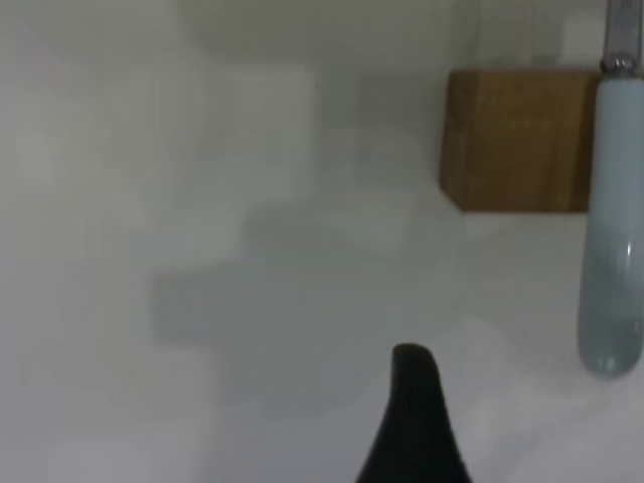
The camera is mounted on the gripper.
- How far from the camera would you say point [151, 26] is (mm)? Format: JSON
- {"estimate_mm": 163}
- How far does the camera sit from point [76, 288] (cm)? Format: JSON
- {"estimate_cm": 18.1}
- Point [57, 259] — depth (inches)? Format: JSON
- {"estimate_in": 7.0}
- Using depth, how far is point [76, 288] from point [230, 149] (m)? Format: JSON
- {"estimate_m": 0.061}
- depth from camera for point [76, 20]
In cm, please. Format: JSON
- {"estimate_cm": 16.3}
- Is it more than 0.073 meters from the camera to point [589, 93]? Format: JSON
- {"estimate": true}
